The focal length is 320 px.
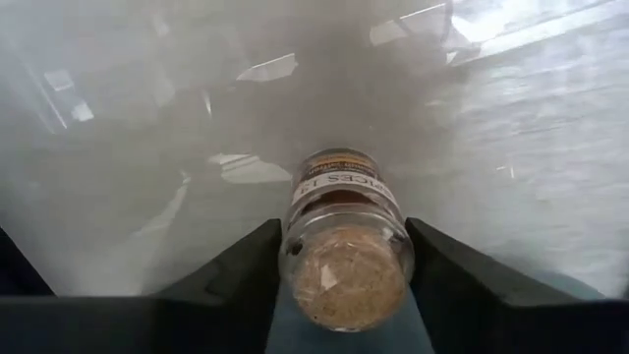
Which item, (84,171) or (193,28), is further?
(84,171)

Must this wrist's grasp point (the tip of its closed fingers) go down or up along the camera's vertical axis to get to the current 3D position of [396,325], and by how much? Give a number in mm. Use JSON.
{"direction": "down", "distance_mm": 61}

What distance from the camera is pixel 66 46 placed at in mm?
120

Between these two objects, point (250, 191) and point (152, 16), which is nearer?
point (152, 16)

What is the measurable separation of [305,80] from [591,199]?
13.7 cm

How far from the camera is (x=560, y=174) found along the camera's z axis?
0.137 m

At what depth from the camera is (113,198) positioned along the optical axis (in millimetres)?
147

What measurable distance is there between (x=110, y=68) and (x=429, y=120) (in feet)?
0.419

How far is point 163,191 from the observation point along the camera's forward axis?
0.145 m

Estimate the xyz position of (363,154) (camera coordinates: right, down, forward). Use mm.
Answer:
(19, -10, 131)

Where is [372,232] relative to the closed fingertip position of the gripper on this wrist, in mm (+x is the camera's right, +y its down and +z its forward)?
(4, -6, -30)

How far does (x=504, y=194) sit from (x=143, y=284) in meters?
0.185

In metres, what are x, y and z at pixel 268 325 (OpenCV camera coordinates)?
(-0.013, 0.040, 0.087)

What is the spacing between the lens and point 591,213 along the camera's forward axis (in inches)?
5.67

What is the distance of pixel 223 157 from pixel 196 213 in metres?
0.033

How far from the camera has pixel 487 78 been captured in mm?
121

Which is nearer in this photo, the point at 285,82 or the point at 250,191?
the point at 285,82

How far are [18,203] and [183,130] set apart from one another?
93mm

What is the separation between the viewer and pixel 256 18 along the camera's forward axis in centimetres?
11.4

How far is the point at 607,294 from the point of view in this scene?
161mm

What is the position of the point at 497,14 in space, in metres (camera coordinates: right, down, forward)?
(0.064, -0.059, 0.112)

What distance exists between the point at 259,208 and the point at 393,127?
70 millimetres

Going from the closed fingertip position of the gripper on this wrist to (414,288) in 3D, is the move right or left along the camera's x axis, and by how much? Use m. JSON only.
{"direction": "right", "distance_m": 0.019}

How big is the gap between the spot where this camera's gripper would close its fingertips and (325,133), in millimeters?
45

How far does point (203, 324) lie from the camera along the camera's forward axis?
0.159ft
